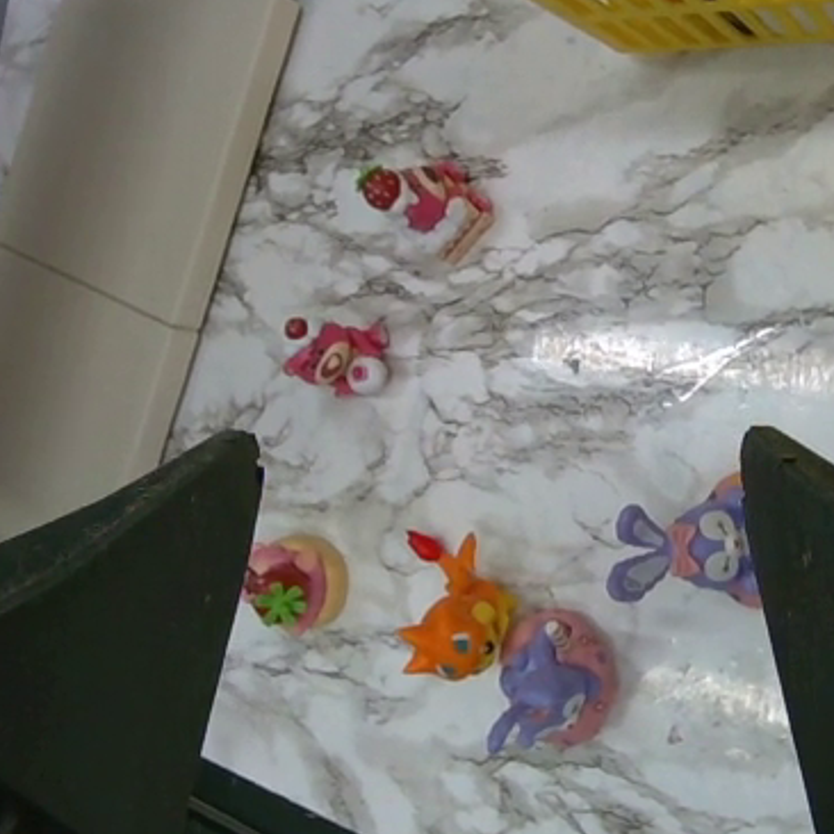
The pink figurine at pixel (x=340, y=356) sits on which side of the fingers, left or right? left
The orange figurine at pixel (x=459, y=639) sits on which side of the fingers, left or right? left
The purple-eared rabbit toy at pixel (x=700, y=548) sits on which side of the fingers, left or right? right
Would the gripper still be short of the orange figurine at pixel (x=459, y=639) after advancing 4 cm in the direction it points? yes
Along the viewing direction, how far away is the purple-eared rabbit toy at pixel (x=700, y=548)? (in cm) 37.1
Where along the depth axis is the pink figurine at pixel (x=340, y=356), counting from the camera? (in cm) 49.3
